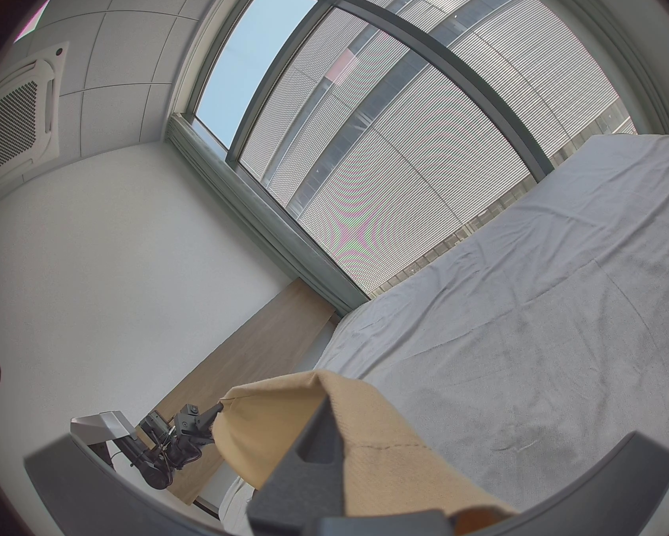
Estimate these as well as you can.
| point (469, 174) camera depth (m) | 0.920 |
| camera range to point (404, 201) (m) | 1.150 |
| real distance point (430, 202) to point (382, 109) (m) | 0.609 |
